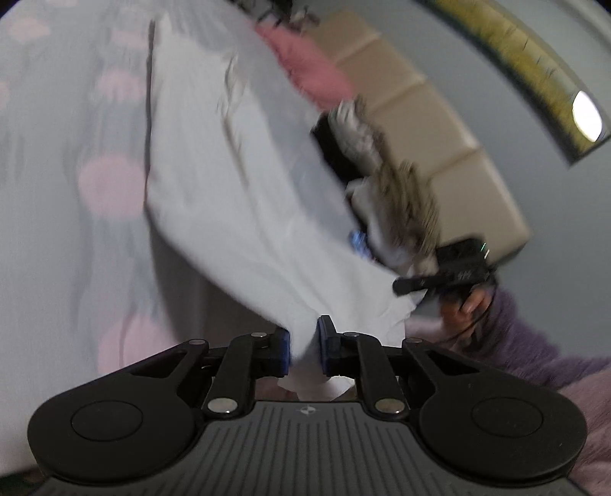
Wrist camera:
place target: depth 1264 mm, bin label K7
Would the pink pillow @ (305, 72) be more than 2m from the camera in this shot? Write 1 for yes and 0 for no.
0
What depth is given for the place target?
The place target's depth is 1264 mm.
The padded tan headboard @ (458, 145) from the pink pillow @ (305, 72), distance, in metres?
0.755
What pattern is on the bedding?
The bedding is grey with pale pink dots.
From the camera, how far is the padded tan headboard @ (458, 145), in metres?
1.113
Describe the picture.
A black gripper holds a white cloth over a bed, while a hand in a purple sleeve holds another black device near a stack of folded clothes.
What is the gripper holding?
A white cloth
